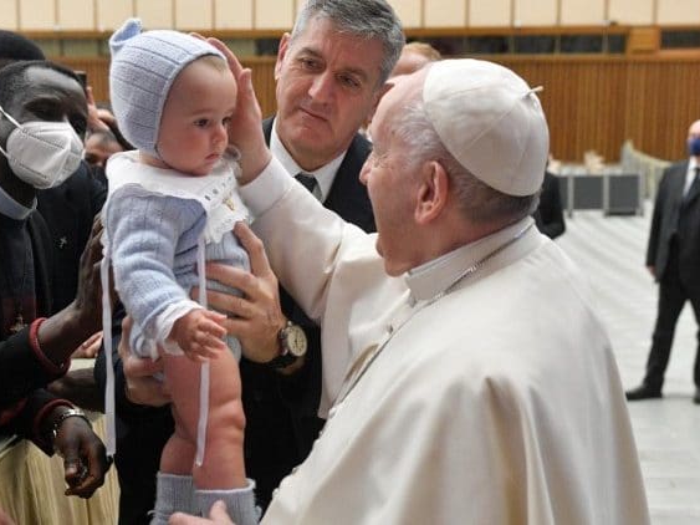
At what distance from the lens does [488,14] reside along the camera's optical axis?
73.4ft

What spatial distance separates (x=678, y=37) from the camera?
74.4ft

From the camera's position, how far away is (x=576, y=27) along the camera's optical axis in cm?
2253

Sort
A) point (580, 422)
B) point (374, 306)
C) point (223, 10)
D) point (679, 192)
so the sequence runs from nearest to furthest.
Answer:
1. point (580, 422)
2. point (374, 306)
3. point (679, 192)
4. point (223, 10)

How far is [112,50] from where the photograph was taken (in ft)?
7.07

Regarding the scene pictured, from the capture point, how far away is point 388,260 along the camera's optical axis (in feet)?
6.69

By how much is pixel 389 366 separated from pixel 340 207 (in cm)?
91

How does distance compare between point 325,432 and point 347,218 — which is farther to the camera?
point 347,218

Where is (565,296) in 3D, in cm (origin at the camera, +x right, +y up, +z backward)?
(42, -7, -190)

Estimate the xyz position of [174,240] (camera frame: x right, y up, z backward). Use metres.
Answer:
(-0.36, 0.04, -2.00)

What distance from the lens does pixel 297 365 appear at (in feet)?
7.69

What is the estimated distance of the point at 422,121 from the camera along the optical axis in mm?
1906

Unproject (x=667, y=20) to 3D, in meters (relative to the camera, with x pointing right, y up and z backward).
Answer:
(7.21, 5.51, -22.41)

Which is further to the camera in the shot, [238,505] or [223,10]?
[223,10]

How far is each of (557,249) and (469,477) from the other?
0.55m

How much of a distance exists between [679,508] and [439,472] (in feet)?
14.7

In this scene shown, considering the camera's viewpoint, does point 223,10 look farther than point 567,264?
Yes

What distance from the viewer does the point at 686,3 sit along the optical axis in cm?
2225

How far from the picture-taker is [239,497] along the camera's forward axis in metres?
2.06

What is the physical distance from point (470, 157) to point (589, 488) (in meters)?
0.66

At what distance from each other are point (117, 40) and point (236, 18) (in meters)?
20.7

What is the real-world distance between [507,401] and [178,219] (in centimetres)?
77

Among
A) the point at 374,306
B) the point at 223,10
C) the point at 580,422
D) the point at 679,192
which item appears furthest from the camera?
the point at 223,10
